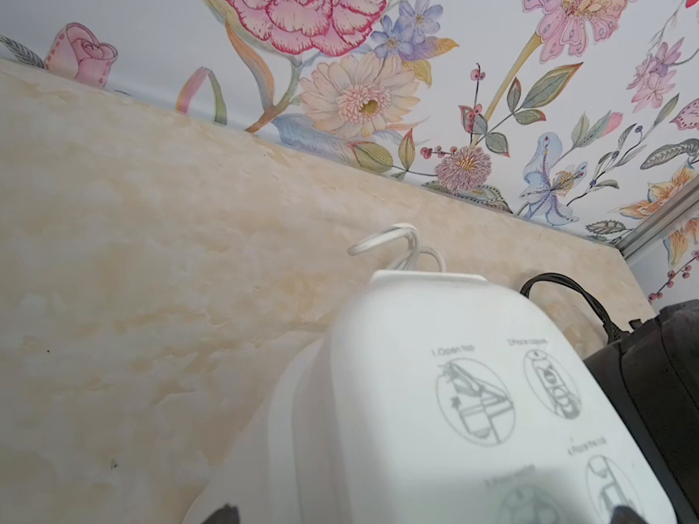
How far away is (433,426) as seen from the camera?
0.092m

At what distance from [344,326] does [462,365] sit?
0.107ft

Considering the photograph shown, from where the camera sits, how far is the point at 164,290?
35.3cm

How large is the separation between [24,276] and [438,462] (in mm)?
330

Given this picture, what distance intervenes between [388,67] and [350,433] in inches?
18.50

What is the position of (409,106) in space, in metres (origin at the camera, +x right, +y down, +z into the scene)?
(0.079, -0.179, 0.532)

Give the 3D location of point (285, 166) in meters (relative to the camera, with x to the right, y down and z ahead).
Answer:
(-0.066, -0.097, 0.498)

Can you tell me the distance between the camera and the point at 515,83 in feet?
1.716

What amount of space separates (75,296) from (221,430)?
13.2 centimetres

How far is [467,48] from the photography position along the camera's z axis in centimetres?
48.6

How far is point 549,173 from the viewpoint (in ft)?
2.116

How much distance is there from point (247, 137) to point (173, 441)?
0.317 m

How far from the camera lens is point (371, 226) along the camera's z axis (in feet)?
1.636

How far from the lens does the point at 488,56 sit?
494mm

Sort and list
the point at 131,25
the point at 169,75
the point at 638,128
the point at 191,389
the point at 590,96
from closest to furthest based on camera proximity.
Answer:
1. the point at 191,389
2. the point at 131,25
3. the point at 169,75
4. the point at 590,96
5. the point at 638,128

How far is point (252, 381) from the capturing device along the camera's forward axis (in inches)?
13.14

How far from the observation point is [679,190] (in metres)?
0.716

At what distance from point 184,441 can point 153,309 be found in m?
0.097

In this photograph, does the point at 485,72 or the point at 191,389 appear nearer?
the point at 191,389

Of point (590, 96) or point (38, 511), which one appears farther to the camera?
point (590, 96)

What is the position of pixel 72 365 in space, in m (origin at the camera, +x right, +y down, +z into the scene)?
(-0.171, 0.063, 0.299)

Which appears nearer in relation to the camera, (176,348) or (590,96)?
(176,348)

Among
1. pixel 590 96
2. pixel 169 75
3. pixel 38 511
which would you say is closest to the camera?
pixel 38 511
